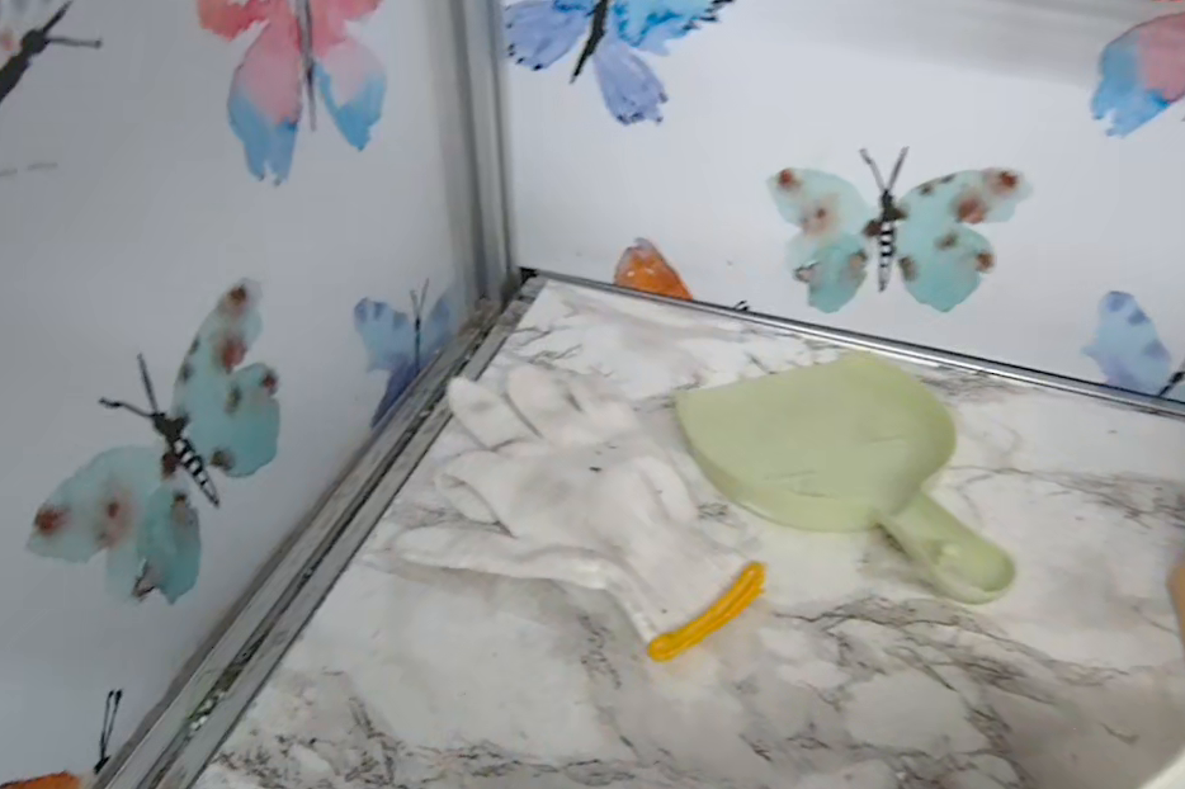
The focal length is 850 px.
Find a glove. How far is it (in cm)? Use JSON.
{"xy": [569, 490], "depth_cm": 42.2}
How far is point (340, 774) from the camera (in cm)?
33.4
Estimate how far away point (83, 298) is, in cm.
32.5
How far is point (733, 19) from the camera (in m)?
0.49
